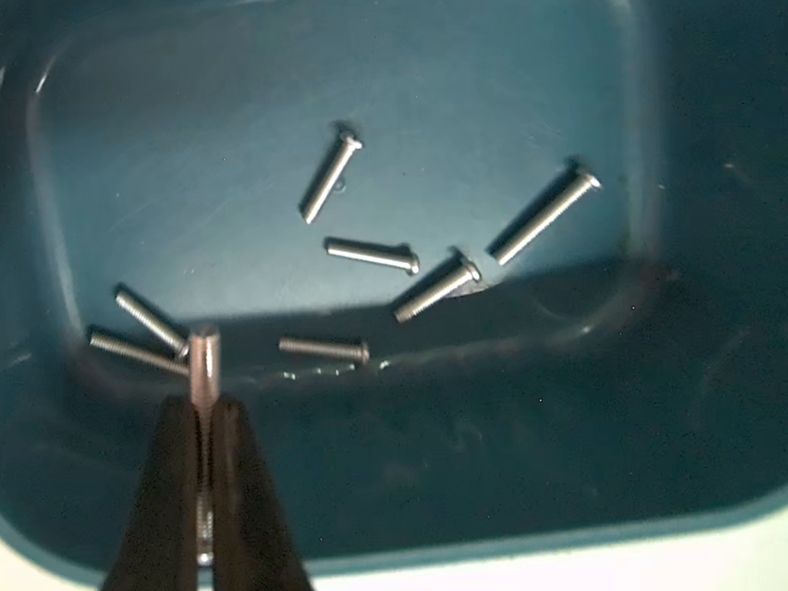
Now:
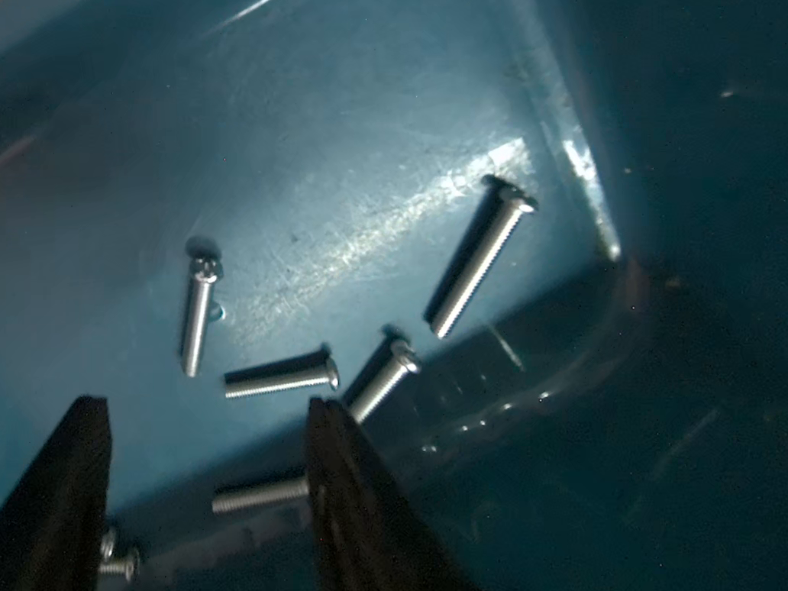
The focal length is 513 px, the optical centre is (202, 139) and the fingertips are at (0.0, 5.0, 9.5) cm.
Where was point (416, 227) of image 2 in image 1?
[504, 177]
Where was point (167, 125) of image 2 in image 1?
[363, 29]
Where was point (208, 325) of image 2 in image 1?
[333, 188]
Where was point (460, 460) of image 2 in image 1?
[481, 369]
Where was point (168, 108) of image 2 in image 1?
[369, 17]
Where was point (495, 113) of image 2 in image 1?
[586, 114]
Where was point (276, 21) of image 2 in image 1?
out of view
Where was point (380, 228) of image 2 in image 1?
[479, 167]
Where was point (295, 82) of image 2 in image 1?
[462, 37]
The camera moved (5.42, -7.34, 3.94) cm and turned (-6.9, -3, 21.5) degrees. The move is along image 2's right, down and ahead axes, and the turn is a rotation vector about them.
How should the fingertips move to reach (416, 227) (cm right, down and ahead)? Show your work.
Match in image 1: (504, 177)
Lens distortion: small
Corrected for the turn = (504, 177) rotated by (6.9, 3, -21.5) degrees = (525, -7)
Disparity in y = -7 − 227 = -234 px
Pixels from centre = -7 − 139 = -146 px
Depth = (focal length × move down − pixels from centre × move ahead) / disparity = (513 × (-7.34) − (-146) × 3.94) / (-234) = (-3765.42 − (-575.24)) / (-234) = -3190.18 / (-234) = 13.6 cm
Right of the camera = (x − centre x) × depth / focal length = (416 − 202) × 13.6 / 513 = 5.7 cm
Down from the camera = (y − centre y) × depth / focal length = (227 − 139) × 13.6 / 513 = 2.3 cm
Offset = (right, down, depth) − fingertips = (5.7, 2.3, 13.6) − (0.0, 5.0, 9.5) = (5.7, -2.7, 4.1) cm
Between the fingers? no
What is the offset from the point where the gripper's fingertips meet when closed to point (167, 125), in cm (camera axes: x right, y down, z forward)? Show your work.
Match in image 1: (363, 29)
Lens distortion: small
Corrected for the turn = (363, 29) rotated by (6.9, 3, -21.5) degrees = (333, -99)
Disparity in y = -99 − 125 = -224 px
Pixels from centre = -99 − 139 = -238 px
Depth = (focal length × move down − pixels from centre × move ahead) / disparity = (513 × (-7.34) − (-238) × 3.94) / (-224) = (-3765.42 − (-937.72)) / (-224) = -2827.7 / (-224) = 12.6 cm
Right of the camera = (x − centre x) × depth / focal length = (167 − 202) × 12.6 / 513 = -0.9 cm
Down from the camera = (y − centre y) × depth / focal length = (125 − 139) × 12.6 / 513 = -0.3 cm
Offset = (right, down, depth) − fingertips = (-0.9, -0.3, 12.6) − (0.0, 5.0, 9.5) = (-0.9, -5.3, 3.1) cm
Between the fingers? no
